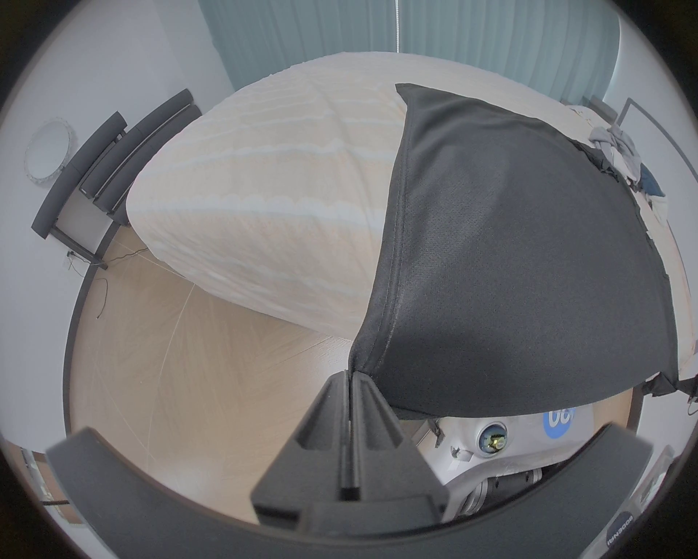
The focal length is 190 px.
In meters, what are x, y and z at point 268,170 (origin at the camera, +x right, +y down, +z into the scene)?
(-0.076, -0.104, 0.156)

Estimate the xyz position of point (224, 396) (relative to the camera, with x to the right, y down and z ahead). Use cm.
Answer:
(-36.4, 34.3, 44.0)

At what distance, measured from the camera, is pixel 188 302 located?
1.927ft

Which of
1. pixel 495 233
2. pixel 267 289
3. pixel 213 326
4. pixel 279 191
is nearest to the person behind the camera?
pixel 495 233

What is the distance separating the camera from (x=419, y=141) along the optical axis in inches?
5.47

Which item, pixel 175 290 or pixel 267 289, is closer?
pixel 267 289

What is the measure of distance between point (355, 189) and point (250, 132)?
0.666 ft

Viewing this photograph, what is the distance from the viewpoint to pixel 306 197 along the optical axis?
5.46 inches

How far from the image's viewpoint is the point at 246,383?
457 mm

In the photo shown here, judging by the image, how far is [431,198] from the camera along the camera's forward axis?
124mm

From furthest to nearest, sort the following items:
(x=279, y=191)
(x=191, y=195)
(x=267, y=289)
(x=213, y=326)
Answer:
(x=213, y=326) > (x=267, y=289) > (x=191, y=195) > (x=279, y=191)

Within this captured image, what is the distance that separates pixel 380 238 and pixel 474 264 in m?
0.07

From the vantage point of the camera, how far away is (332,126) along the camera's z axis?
0.18 metres

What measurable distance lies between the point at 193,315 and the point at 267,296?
0.53 metres

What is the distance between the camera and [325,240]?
140 mm

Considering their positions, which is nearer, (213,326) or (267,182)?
(267,182)

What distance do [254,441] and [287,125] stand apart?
0.69 m

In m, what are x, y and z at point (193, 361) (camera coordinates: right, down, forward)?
(-0.515, 0.272, 0.488)

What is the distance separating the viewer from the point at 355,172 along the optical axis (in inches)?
5.54

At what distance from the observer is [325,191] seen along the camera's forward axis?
0.451 feet

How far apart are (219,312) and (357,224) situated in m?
0.63

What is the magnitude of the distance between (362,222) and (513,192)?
13.0 cm

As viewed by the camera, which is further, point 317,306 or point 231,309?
point 231,309
